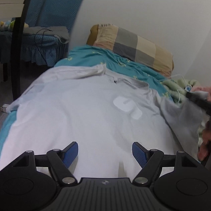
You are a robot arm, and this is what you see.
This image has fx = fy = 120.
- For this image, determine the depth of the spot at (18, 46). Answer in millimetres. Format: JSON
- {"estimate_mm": 540}
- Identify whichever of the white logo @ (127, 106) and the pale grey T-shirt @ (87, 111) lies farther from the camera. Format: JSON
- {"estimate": "white logo"}
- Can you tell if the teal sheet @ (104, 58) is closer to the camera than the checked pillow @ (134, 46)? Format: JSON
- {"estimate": true}
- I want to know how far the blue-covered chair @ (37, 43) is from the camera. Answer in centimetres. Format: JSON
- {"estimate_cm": 75.0}
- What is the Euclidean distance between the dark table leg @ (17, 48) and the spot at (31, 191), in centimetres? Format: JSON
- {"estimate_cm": 79.7}
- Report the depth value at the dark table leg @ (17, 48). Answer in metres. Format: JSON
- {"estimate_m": 0.545}
